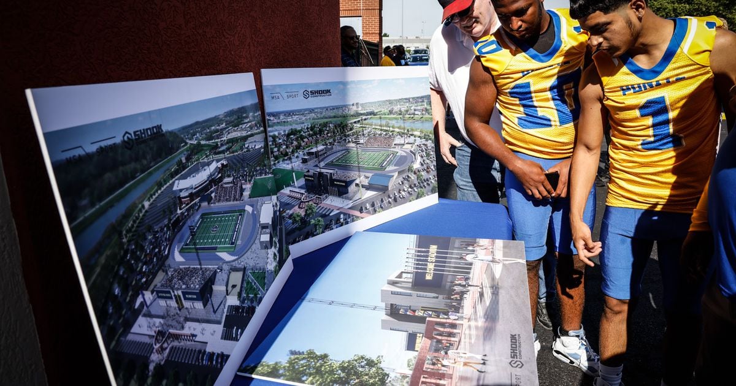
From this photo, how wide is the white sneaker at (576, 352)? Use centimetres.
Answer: The white sneaker at (576, 352): about 12.2 cm.
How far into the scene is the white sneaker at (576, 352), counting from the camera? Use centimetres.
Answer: About 203.1 cm from the camera.
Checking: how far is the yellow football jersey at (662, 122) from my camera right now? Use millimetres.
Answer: It's 1488 mm away.
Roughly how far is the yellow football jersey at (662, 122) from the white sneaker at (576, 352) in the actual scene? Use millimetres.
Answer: It comes to 1003 mm.
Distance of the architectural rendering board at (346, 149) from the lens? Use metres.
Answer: Looks like 1.666 m.
